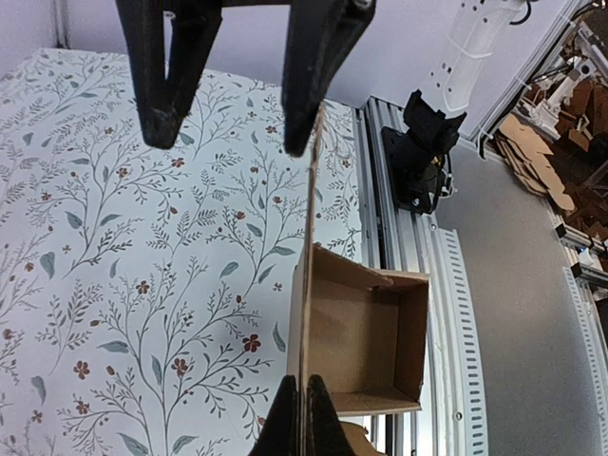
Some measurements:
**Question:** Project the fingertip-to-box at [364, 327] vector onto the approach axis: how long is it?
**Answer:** 13.1 centimeters

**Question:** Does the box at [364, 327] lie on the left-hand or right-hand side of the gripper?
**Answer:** right

